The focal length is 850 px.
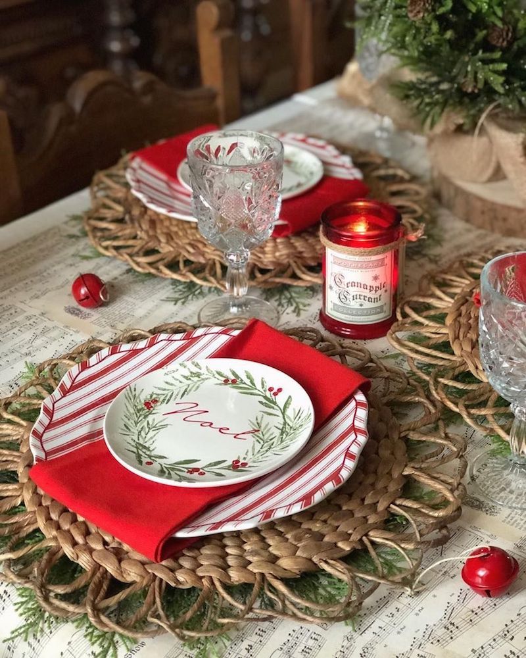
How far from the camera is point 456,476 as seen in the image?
700mm

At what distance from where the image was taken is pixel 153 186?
45.3 inches

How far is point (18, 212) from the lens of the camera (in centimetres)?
132

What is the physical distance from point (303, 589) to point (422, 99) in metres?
0.71

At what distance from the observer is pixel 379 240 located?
89cm

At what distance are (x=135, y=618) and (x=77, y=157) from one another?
3.23ft

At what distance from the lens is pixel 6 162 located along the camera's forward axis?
128 centimetres

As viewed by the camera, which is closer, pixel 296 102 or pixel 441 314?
pixel 441 314

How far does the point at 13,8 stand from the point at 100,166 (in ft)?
3.00

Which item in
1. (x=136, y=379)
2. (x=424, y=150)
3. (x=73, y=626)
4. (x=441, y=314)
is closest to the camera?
(x=73, y=626)

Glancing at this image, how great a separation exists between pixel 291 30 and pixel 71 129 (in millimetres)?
685

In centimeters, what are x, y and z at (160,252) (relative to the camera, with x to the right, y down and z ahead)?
(-13, -10, 108)

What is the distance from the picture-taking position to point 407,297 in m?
0.96

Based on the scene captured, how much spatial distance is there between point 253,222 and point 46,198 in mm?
617

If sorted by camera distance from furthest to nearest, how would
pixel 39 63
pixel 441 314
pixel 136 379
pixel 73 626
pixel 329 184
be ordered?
1. pixel 39 63
2. pixel 329 184
3. pixel 441 314
4. pixel 136 379
5. pixel 73 626

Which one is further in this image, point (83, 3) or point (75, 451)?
point (83, 3)

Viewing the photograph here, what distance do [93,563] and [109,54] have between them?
6.80 feet

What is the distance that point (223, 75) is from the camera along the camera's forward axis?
62.1 inches

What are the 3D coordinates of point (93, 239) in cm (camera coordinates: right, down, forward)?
(-22, -12, 111)

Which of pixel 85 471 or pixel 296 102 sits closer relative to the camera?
pixel 85 471

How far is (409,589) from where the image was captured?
0.61 m

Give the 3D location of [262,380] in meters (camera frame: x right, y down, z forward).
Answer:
(0.00, 0.05, 0.77)

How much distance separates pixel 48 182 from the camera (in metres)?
1.39
